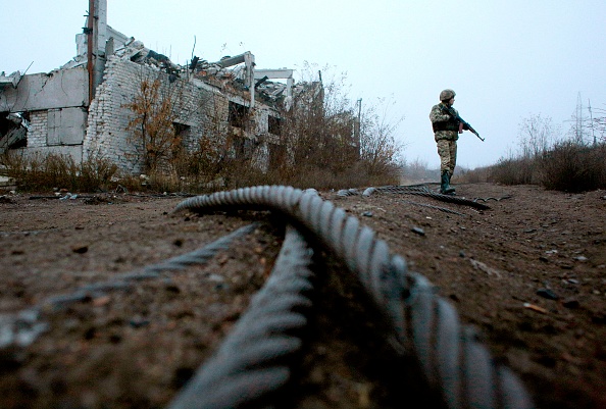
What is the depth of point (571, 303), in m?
1.210
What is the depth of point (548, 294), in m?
1.283
